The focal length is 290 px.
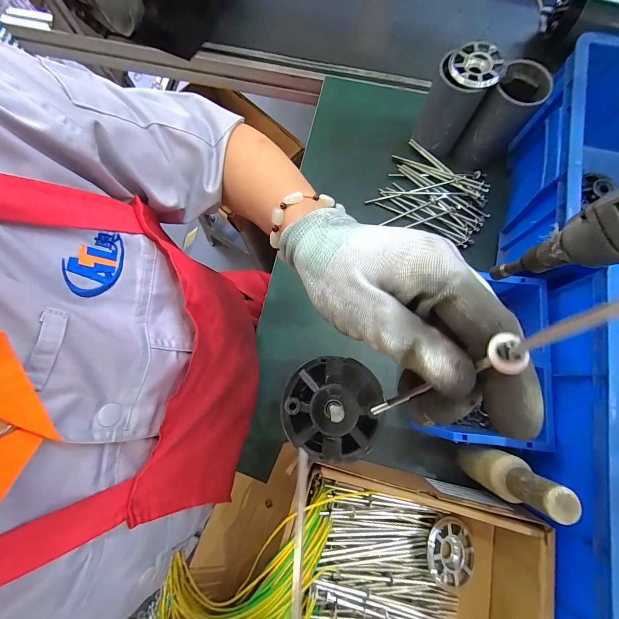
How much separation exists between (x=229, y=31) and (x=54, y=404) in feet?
2.349

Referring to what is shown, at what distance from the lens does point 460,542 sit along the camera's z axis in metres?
0.359

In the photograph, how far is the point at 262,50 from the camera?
572mm

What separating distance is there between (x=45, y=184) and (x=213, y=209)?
0.451 ft

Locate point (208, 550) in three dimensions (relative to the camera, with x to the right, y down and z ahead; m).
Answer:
(-0.134, 0.321, 0.390)

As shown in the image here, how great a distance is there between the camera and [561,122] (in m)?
0.368

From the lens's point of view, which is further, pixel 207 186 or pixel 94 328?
pixel 207 186

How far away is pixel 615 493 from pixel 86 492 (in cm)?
44.2

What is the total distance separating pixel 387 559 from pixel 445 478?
12.3 centimetres

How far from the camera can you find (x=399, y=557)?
1.178 ft

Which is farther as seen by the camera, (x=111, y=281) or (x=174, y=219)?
(x=174, y=219)

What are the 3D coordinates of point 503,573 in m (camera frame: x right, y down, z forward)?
(0.222, 0.301, 0.334)

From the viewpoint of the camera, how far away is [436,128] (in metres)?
0.513

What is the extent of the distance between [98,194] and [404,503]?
44.3cm

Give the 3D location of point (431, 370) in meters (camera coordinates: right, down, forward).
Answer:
(0.052, 0.026, 0.125)

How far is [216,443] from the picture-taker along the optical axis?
281mm

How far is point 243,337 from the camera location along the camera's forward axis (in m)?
0.335

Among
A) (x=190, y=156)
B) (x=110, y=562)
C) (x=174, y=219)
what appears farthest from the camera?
(x=174, y=219)

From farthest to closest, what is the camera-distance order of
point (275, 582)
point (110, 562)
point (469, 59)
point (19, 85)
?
point (469, 59) → point (275, 582) → point (110, 562) → point (19, 85)

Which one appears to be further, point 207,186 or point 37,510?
point 207,186

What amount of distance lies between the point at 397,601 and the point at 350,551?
0.241 ft

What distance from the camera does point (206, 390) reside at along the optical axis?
260 millimetres

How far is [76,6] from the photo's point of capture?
0.536m
